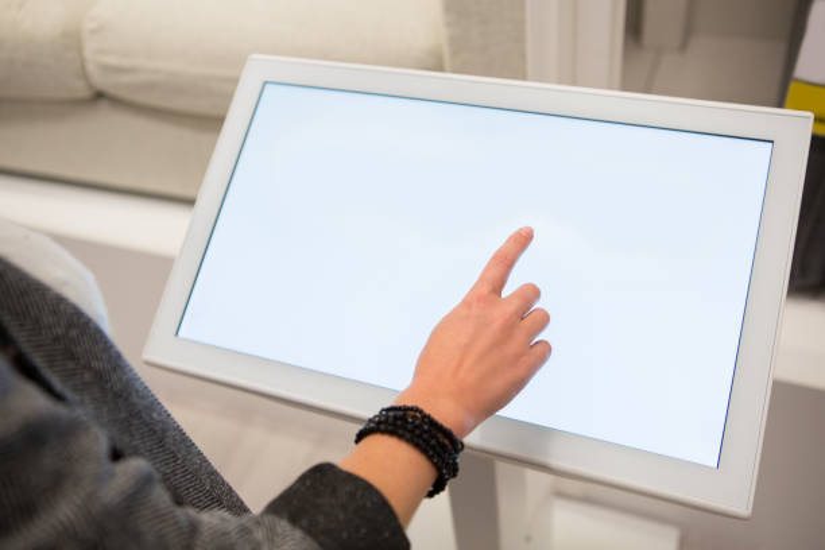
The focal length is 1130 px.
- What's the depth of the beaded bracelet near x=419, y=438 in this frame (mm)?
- Estimated at 830 millimetres.
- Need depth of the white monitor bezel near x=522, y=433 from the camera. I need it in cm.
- Roughly 93.8 centimetres from the viewpoint.
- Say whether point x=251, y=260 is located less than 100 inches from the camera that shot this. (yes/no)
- Yes
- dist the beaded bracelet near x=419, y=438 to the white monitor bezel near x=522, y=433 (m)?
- approx 0.138 metres
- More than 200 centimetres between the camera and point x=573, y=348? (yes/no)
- No
